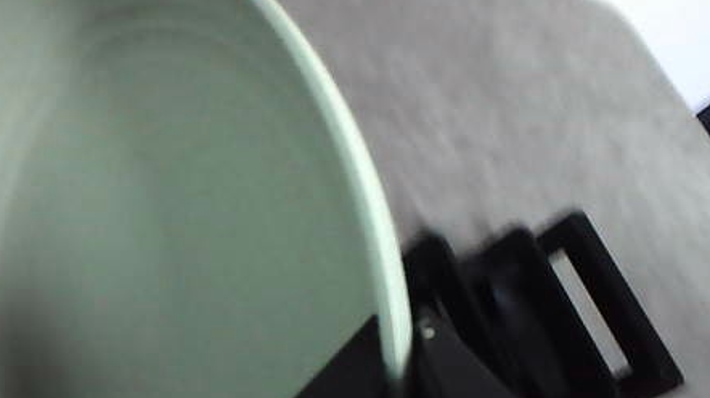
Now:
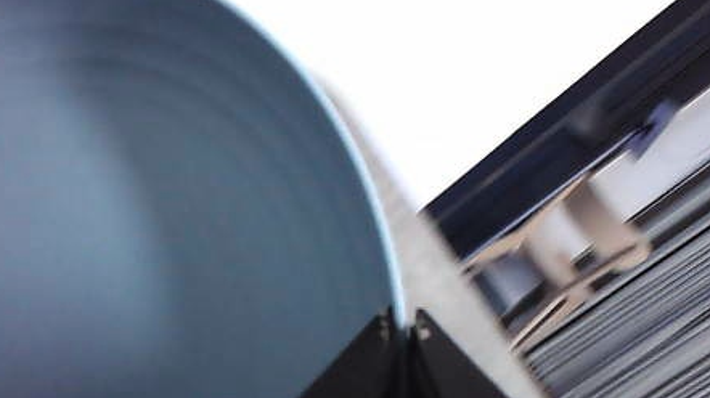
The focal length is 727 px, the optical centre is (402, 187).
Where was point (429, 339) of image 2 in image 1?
on the gripper
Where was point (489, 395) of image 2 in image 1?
on the gripper
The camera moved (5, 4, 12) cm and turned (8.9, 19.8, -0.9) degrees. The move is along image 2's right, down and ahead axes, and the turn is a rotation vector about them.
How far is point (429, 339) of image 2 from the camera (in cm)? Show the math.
In image 1: it moves with the camera, so can't triangulate
Depth by eye ≈ 11.5 cm
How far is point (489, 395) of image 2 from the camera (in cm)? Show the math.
In image 1: it moves with the camera, so can't triangulate
Depth by eye ≈ 9.7 cm
